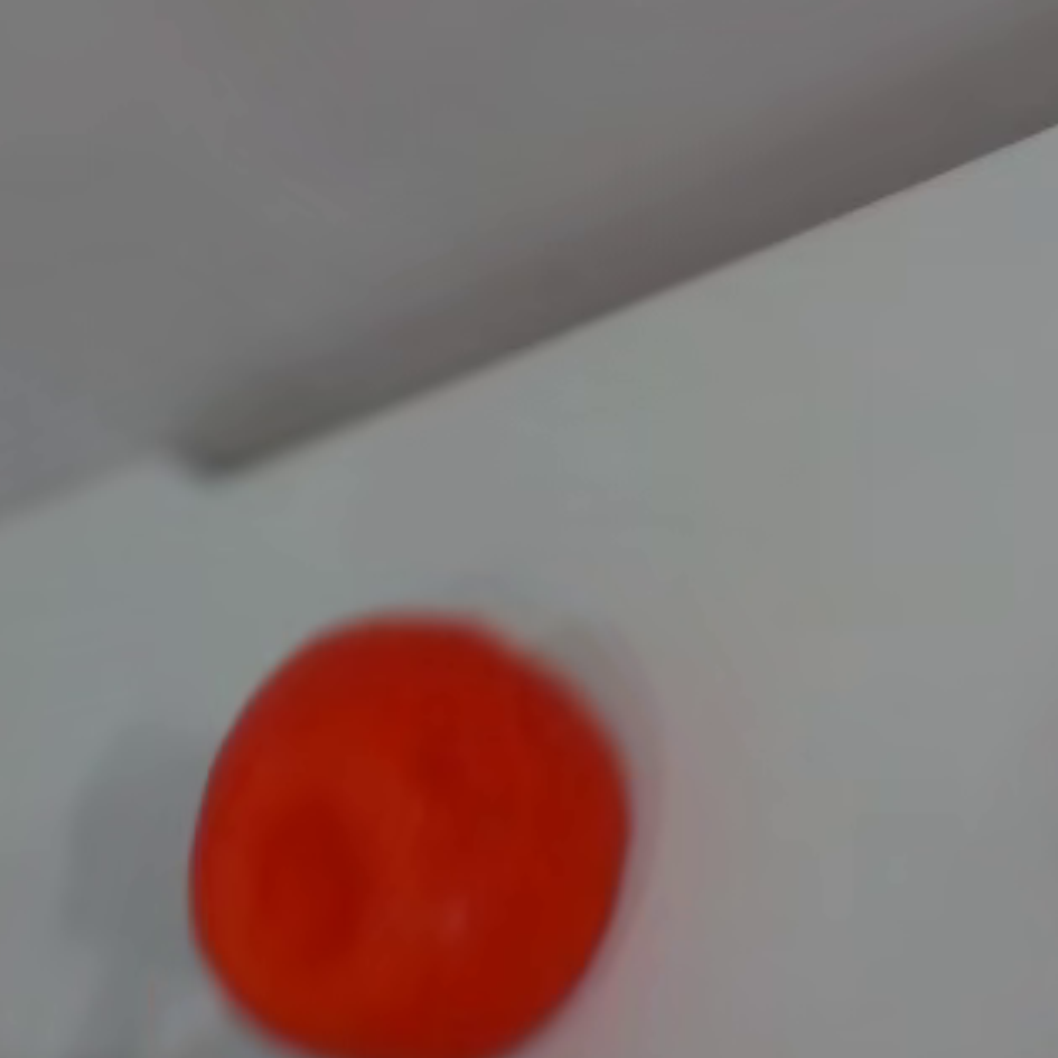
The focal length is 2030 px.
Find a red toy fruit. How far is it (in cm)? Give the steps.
Pixel: (418, 811)
Endpoints: (292, 1043), (524, 657)
Size in pixels = sqrt((524 - 292)^2 + (1043 - 657)^2) = 450 px
Actual size: about 8.3 cm
Distance from the camera = focal length * actual size / size in pixels = 2030 * 8.3 / 450 = 37.4 cm
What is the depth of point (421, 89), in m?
0.460
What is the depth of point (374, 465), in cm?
52.0
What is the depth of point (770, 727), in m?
0.381
